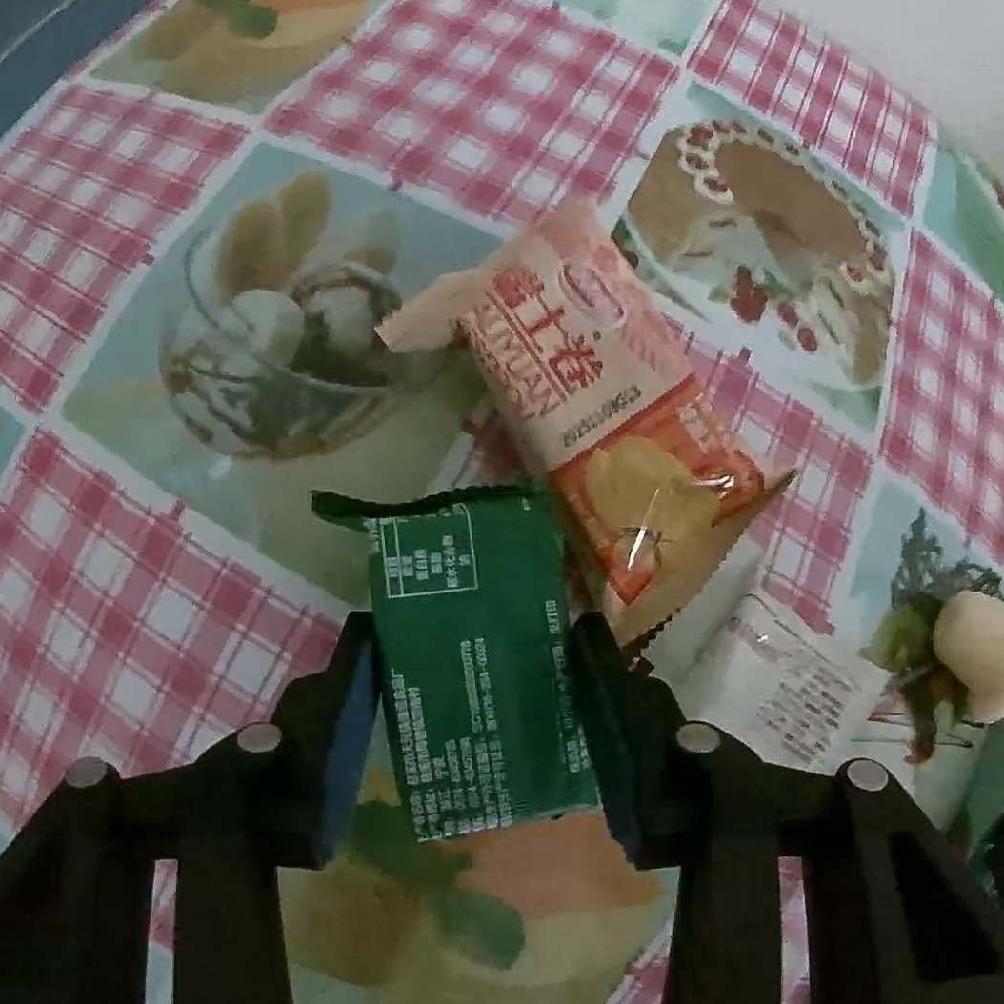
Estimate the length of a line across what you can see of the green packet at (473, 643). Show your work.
True span ≈ 3.8 cm
Edge pixels: (383, 665), (567, 622)
Span in the image = √((567 − 383)² + (665 − 622)²) = 189 px
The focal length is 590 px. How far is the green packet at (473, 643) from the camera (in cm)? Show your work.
Depth = focal length × true span ÷ span in the image = 590 × 3.8 ÷ 189 = 11.9 cm
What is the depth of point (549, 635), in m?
0.115
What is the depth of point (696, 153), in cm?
18.6
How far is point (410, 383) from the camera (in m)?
0.160
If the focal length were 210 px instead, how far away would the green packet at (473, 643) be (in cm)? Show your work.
Depth = focal length × true span ÷ span in the image = 210 × 3.8 ÷ 189 = 4.2 cm
